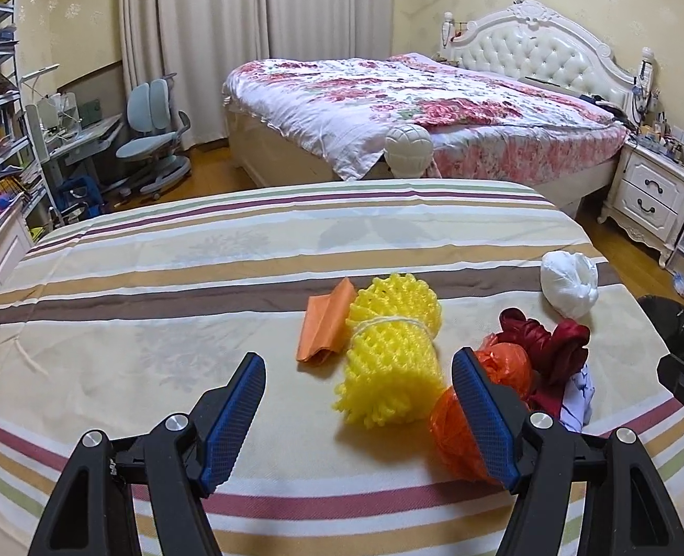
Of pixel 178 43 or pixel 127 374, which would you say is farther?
pixel 178 43

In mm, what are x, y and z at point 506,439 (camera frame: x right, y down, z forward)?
(42, 42, 67)

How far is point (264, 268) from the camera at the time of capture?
0.827 ft

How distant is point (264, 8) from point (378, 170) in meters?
2.512

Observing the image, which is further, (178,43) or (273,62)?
(178,43)

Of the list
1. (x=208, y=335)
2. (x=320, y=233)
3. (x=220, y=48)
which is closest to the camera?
(x=208, y=335)

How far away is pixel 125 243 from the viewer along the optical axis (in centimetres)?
30.0

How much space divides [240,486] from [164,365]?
0.098 m

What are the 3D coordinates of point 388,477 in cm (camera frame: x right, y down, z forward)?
(2.1, 9.5, 13.0)

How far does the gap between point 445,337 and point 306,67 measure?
1.996m

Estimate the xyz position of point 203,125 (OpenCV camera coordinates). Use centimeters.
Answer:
(-120.6, -129.6, 235.4)

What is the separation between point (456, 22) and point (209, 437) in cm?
330.1

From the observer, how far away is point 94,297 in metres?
0.235

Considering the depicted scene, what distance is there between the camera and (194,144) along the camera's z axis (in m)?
2.427

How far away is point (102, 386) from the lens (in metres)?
0.166

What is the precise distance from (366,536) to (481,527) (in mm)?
53

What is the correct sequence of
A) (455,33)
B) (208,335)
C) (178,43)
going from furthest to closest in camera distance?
(455,33) → (178,43) → (208,335)

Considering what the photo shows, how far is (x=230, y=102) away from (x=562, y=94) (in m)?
1.963

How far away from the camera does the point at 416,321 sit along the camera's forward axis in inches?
5.95

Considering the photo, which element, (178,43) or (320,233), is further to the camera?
(178,43)

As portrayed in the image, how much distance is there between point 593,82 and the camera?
132.0 cm

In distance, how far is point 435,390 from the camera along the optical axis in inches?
5.17

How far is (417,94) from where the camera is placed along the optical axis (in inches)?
32.07
